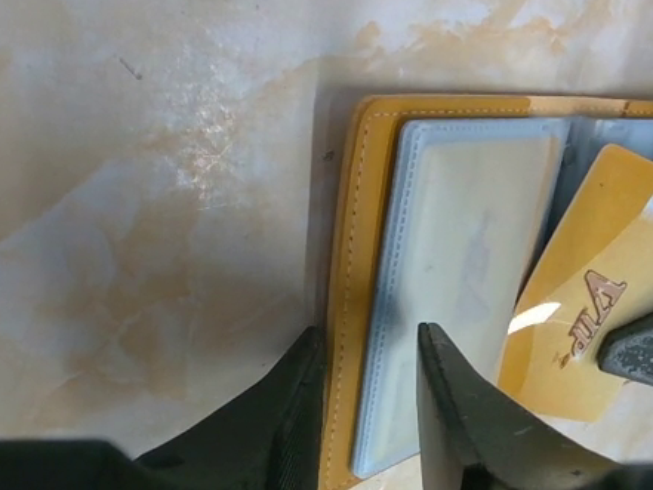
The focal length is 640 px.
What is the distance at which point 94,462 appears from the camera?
0.04 metres

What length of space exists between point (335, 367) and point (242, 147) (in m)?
0.06

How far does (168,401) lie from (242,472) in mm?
74

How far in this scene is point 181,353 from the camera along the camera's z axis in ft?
0.44

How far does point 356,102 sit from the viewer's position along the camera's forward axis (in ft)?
0.45

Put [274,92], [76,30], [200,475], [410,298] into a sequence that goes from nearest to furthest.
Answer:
[200,475], [76,30], [274,92], [410,298]

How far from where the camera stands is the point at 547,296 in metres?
0.18

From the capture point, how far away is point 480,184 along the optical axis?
0.506 ft

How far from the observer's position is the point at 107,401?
128 mm

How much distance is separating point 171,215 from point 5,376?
4.0 cm

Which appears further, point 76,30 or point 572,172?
point 572,172

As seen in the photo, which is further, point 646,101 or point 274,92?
point 646,101

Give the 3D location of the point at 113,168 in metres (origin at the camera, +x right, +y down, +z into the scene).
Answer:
(-0.037, -0.013, 0.114)

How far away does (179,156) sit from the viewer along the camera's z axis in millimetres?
120

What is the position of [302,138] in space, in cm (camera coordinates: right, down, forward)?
(-0.5, -2.2, 13.4)

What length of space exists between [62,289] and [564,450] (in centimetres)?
8.7

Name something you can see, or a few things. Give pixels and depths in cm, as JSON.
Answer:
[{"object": "golden-yellow credit card", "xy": [609, 286], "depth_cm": 18.4}]

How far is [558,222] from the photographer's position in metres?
0.18
